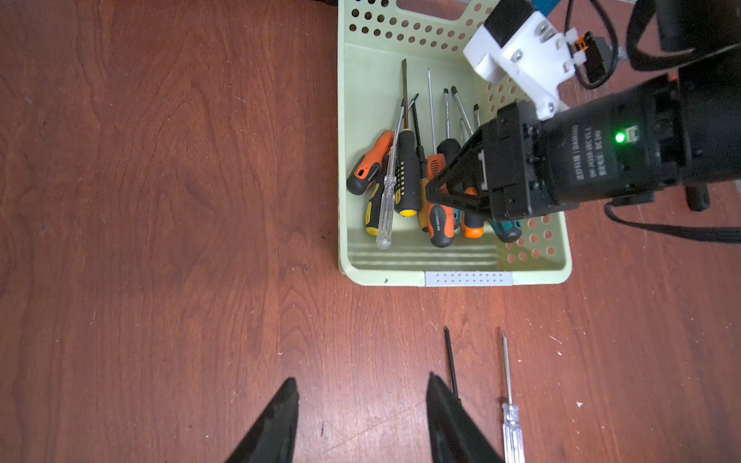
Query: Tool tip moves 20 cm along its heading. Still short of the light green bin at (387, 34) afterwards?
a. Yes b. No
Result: a. Yes
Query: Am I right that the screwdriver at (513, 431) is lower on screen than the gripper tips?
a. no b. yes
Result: b. yes
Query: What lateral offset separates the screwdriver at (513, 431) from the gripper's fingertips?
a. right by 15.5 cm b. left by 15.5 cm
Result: a. right by 15.5 cm
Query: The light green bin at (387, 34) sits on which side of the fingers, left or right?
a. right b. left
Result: a. right
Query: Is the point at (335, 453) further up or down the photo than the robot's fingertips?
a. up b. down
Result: b. down
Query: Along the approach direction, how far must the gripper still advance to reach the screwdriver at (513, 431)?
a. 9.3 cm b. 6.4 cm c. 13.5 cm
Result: a. 9.3 cm
